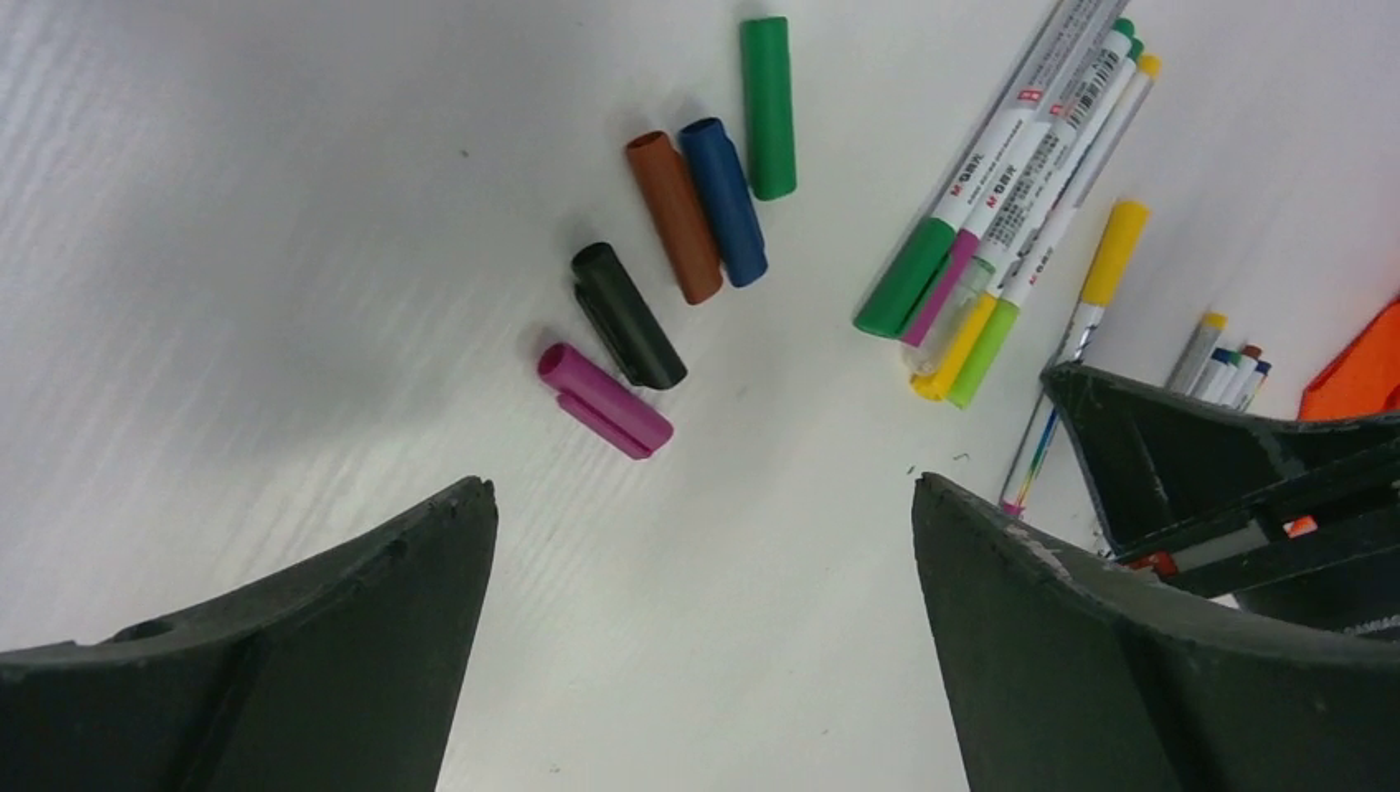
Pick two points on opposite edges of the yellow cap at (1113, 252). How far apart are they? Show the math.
True size ≈ 4.3 cm
Opposite edges: (1091, 304), (1136, 201)
Apparent size = √((1136 - 1091)² + (304 - 201)²) = 112 px
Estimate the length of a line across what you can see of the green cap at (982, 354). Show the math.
True size ≈ 4.1 cm
Opposite edges: (955, 405), (1010, 304)
Apparent size = √((1010 - 955)² + (405 - 304)²) = 115 px
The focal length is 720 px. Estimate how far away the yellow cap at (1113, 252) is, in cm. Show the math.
Depth = focal length × true size / apparent size = 720 × 4.3 / 112 = 27.6 cm
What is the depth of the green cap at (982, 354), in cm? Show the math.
Depth = focal length × true size / apparent size = 720 × 4.1 / 115 = 25.7 cm
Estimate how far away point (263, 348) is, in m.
0.142
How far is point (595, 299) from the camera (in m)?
0.170
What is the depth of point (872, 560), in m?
0.285
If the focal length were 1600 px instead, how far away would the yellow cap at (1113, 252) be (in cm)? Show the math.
Depth = focal length × true size / apparent size = 1600 × 4.3 / 112 = 61.4 cm
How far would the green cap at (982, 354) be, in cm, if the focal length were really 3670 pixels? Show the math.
Depth = focal length × true size / apparent size = 3670 × 4.1 / 115 = 130.8 cm
